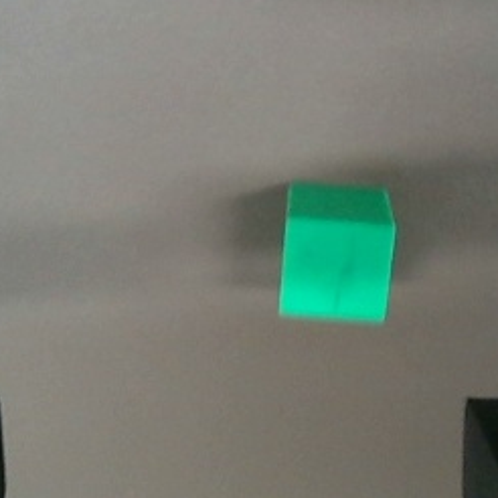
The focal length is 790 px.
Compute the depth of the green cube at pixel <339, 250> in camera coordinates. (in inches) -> ~9.7 in
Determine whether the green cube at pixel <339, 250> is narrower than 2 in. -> Yes
